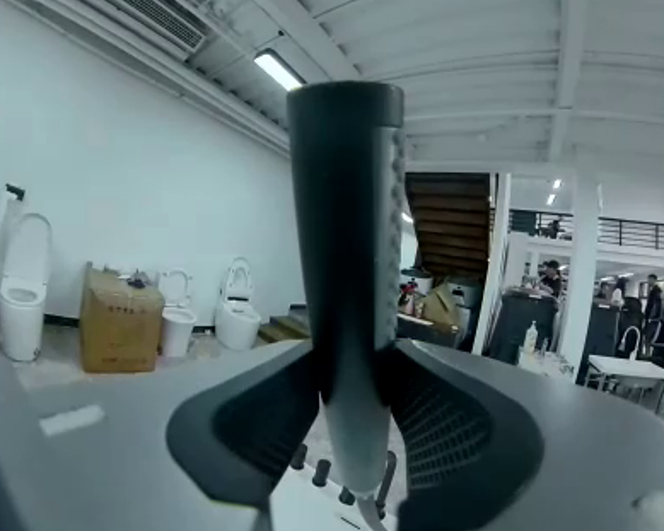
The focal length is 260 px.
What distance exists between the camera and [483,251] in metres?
3.907

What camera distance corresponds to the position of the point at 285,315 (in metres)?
4.247

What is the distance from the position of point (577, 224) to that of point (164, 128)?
4.392 metres

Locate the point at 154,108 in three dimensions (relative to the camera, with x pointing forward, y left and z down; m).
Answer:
(2.072, 1.870, -1.513)

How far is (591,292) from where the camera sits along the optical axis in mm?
1779

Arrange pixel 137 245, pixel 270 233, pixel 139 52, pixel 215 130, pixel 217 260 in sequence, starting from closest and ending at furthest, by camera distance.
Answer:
pixel 139 52
pixel 137 245
pixel 215 130
pixel 217 260
pixel 270 233

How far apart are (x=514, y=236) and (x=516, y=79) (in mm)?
2605

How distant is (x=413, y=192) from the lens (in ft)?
12.398

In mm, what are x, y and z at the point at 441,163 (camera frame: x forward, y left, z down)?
(2818, -1346, -1241)

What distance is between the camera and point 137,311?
1.775m

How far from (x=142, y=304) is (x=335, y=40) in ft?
8.366

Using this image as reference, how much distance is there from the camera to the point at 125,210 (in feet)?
7.103

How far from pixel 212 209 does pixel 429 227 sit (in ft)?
11.133

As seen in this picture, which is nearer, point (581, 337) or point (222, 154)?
point (581, 337)

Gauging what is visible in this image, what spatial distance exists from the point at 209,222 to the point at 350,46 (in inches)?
95.05

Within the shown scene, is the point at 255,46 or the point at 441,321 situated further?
the point at 441,321

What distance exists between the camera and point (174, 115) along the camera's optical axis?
225.5 centimetres

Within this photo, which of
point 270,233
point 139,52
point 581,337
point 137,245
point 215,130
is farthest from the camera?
point 270,233

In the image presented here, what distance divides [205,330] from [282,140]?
2.582 m

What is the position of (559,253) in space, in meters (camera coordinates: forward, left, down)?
(6.154, -6.832, -0.101)

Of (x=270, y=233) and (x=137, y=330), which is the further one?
(x=270, y=233)

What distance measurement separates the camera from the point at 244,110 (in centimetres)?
242.3

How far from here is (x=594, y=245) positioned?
1.796m
